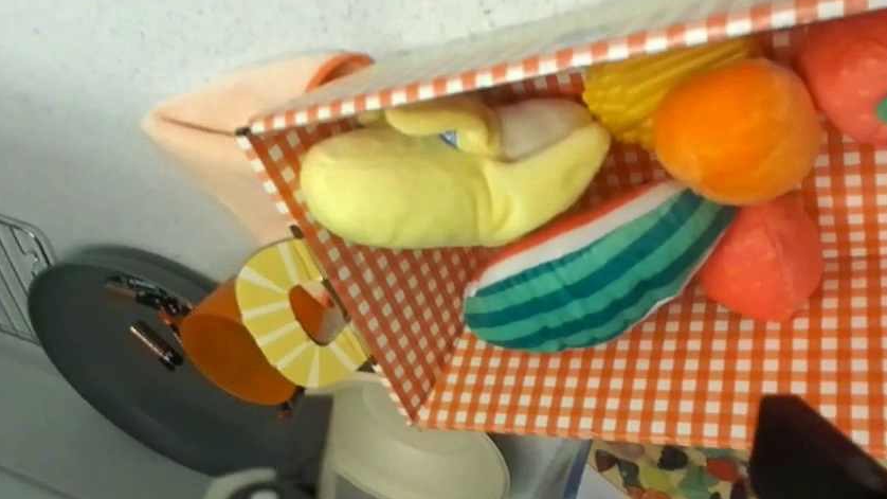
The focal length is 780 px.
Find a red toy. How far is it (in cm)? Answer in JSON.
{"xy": [764, 260], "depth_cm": 31.2}
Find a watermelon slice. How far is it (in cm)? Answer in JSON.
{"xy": [599, 269], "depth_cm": 30.5}
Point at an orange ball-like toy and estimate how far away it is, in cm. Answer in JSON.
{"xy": [736, 131], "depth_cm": 25.7}
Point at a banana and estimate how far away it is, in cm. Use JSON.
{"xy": [440, 178], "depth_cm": 29.9}
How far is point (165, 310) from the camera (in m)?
0.563
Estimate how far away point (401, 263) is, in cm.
37.9
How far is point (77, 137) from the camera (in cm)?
50.3
